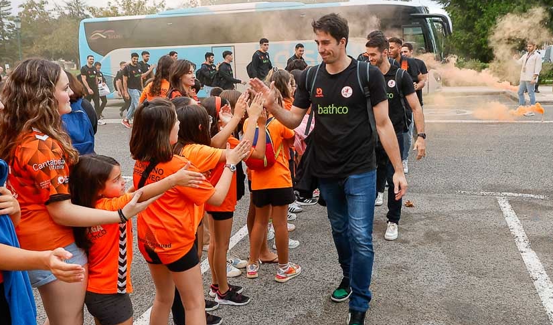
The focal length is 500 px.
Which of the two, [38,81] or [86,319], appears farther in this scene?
[86,319]

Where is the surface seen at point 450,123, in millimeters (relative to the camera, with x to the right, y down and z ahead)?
(4703, -1052, 13491)

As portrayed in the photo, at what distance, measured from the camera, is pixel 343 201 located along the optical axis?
3645 mm

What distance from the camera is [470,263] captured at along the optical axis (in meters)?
4.56

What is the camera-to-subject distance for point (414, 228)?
5.56 m

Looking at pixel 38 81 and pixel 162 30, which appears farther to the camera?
pixel 162 30

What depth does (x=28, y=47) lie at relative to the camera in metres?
57.9

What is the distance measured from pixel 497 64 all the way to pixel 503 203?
75.1ft

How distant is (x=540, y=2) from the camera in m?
27.6

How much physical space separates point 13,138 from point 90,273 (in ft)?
2.42

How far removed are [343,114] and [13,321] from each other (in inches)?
93.8

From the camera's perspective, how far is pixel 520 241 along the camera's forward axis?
16.4ft

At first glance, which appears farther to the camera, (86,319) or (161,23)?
(161,23)

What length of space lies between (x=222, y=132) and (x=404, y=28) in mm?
15040

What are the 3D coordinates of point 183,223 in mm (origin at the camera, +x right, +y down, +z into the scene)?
(-502, 327, 2665)

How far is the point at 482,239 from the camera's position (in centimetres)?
514

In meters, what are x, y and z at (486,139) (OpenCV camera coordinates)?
(4.58, -0.50, 10.87)

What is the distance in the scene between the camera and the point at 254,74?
45.2 ft

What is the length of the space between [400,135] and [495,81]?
2150 centimetres

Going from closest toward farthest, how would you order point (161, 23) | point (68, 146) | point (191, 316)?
point (68, 146) < point (191, 316) < point (161, 23)

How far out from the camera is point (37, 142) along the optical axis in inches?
85.9

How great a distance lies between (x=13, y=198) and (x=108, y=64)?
21.2m

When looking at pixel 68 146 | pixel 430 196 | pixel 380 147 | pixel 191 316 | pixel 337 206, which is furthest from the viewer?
pixel 430 196
